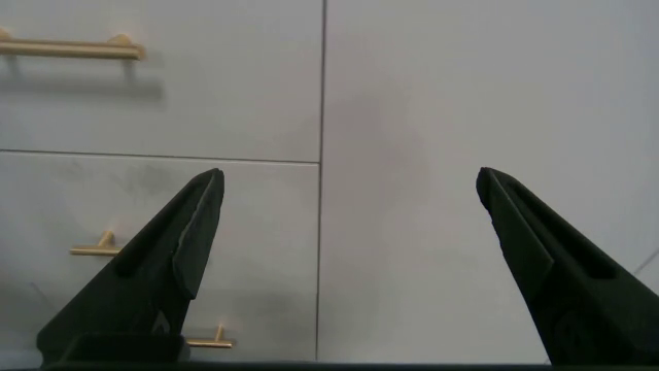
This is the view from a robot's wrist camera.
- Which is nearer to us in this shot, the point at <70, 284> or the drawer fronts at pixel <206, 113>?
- The drawer fronts at pixel <206, 113>.
